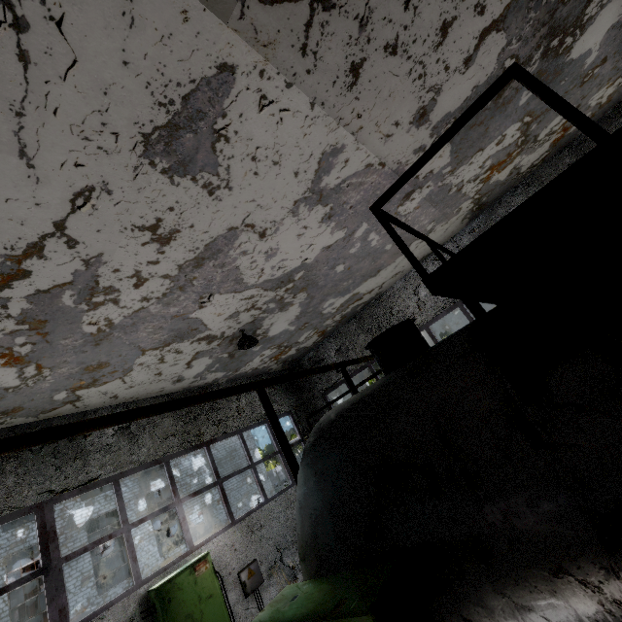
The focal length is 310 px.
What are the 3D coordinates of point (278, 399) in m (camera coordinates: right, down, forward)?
(-1.35, 3.67, 12.85)

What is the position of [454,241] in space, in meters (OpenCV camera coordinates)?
(4.63, -2.25, 10.05)

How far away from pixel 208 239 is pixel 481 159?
6.20 m

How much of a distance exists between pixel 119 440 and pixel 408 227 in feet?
29.8

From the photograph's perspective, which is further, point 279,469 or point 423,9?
point 279,469

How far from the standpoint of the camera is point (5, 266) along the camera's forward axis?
12.5ft

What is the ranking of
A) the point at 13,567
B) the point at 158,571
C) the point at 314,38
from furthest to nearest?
the point at 13,567
the point at 158,571
the point at 314,38

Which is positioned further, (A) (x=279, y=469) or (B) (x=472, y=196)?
(A) (x=279, y=469)

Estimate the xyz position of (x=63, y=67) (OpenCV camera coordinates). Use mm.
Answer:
(-2060, -2027, 2590)

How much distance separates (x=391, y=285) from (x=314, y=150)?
747 centimetres

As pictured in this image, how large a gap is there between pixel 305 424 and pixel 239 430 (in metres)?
3.20

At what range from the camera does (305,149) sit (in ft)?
14.6

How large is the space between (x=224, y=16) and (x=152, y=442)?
948cm

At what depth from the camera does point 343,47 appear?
3508 mm

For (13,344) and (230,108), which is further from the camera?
(13,344)

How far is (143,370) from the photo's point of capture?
7820mm

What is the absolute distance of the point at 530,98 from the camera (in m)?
5.90

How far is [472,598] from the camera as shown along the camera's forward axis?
79.7 inches

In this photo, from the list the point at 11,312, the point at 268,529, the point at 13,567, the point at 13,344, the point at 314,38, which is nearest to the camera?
the point at 314,38

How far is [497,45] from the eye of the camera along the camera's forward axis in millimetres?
4488

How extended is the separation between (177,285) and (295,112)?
137 inches

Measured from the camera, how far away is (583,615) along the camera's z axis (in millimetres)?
1681

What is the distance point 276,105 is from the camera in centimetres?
371
